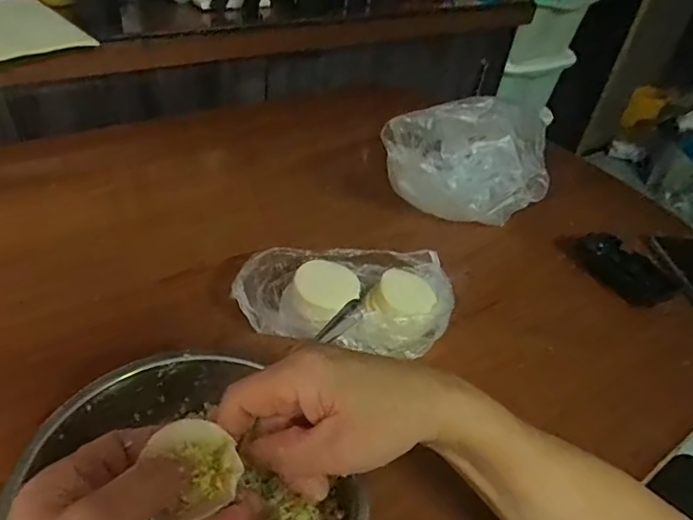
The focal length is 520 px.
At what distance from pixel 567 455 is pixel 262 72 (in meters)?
0.894

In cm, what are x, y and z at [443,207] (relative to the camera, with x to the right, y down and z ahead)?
(11.0, -6.0, 60.5)

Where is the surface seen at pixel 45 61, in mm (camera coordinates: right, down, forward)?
(-438, -289, 739)

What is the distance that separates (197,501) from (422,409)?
0.123 meters

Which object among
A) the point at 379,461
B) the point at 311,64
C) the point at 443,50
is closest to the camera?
the point at 379,461

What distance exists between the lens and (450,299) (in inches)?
19.75

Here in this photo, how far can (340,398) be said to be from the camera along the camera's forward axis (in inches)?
10.40

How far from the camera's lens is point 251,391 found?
0.271m

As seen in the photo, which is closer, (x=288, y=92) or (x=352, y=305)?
(x=352, y=305)

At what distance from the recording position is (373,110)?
3.795 feet

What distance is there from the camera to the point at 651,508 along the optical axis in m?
0.333

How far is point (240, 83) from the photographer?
0.998 metres

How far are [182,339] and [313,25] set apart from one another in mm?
778

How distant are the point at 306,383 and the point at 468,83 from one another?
1.425m

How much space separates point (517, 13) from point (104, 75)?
100.6 cm

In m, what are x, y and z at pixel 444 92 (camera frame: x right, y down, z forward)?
(0.286, -0.492, 1.563)

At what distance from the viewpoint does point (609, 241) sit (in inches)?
25.57

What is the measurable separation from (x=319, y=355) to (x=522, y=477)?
140 millimetres

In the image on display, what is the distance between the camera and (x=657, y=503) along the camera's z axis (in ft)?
1.112

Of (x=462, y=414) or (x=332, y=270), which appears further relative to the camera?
(x=332, y=270)

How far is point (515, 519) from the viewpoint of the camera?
0.324 metres

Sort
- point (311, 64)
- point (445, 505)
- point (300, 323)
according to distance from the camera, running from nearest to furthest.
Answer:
point (445, 505)
point (300, 323)
point (311, 64)

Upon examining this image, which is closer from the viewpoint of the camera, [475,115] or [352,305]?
[352,305]
